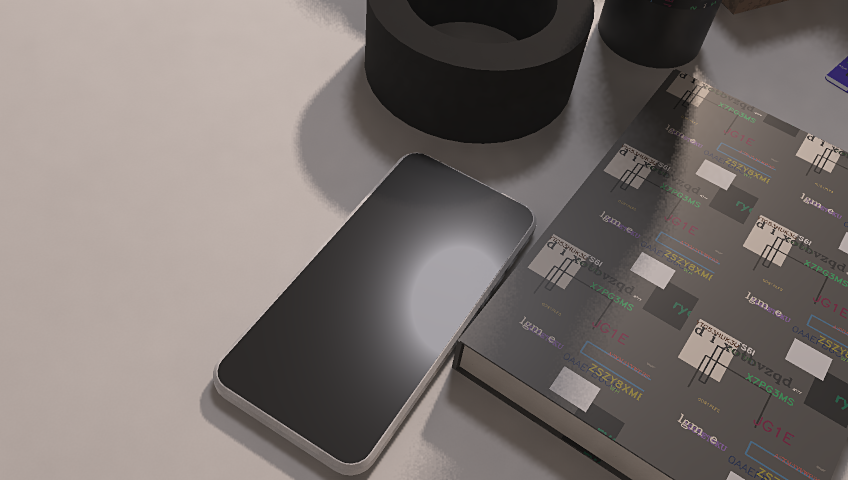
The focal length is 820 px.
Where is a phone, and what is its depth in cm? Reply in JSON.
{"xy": [375, 312], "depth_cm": 33.8}
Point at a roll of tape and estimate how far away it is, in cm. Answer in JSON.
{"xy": [473, 74], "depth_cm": 37.5}
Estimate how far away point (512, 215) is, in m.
0.37
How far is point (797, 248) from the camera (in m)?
0.36
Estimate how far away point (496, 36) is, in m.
0.46
